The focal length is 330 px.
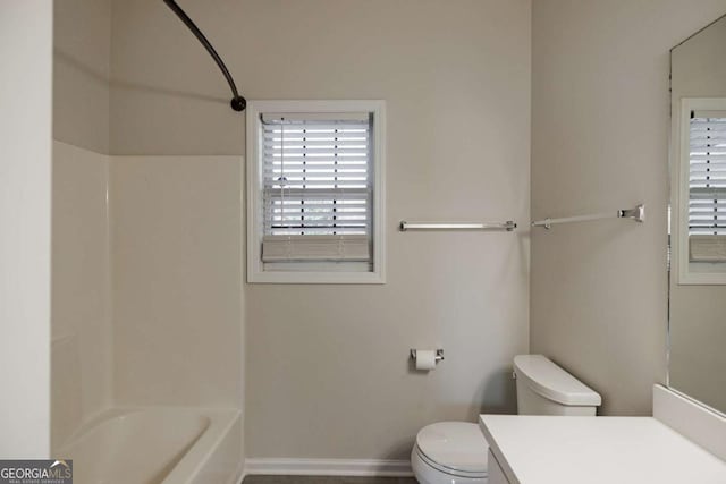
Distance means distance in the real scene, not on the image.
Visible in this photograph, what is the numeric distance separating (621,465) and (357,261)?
1.38 meters

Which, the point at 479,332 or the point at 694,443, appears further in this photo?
the point at 479,332

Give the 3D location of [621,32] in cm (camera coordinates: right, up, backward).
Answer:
(92, 75, -119)

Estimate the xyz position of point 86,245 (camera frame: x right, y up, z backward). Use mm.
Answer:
(-1430, -18, -1734)

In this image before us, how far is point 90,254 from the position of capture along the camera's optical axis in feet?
5.76

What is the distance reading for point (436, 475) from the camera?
134 centimetres

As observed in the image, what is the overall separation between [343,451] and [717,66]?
2.17 meters

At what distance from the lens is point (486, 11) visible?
6.08 ft

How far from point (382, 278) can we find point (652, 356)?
116 cm

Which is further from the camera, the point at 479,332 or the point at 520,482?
the point at 479,332

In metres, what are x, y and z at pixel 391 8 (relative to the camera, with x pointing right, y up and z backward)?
(0.16, 1.30, -1.86)

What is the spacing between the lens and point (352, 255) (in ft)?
6.24

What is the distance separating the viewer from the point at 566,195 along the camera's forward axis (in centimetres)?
154

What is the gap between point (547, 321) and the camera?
1.70 metres

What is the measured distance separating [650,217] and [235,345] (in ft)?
6.34

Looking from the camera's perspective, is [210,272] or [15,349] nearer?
[15,349]

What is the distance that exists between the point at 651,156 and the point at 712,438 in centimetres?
79

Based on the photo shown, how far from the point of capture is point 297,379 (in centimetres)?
188

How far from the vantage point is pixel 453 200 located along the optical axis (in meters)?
1.88

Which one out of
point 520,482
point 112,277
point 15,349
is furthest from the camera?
point 112,277

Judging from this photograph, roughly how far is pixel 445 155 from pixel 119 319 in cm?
205

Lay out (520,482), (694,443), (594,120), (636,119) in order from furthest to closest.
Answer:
(594,120)
(636,119)
(694,443)
(520,482)

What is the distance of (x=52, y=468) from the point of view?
2.22 feet
